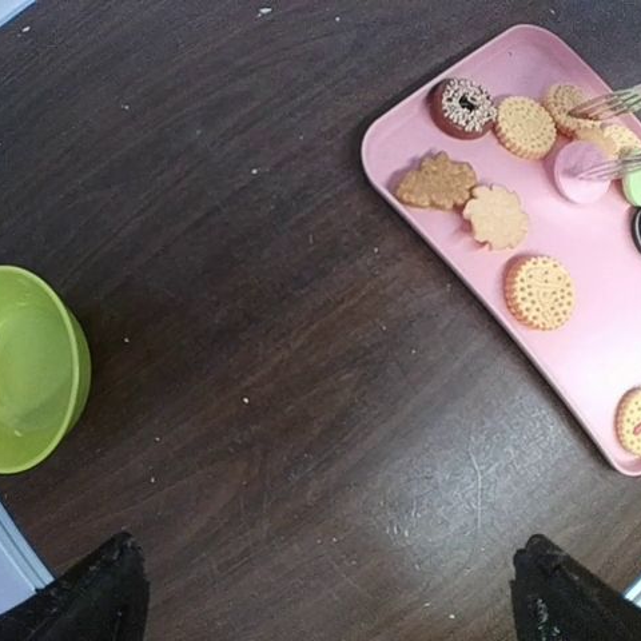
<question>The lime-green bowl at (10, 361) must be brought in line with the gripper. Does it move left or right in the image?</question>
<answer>right</answer>
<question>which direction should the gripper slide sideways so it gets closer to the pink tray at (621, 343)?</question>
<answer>right</answer>
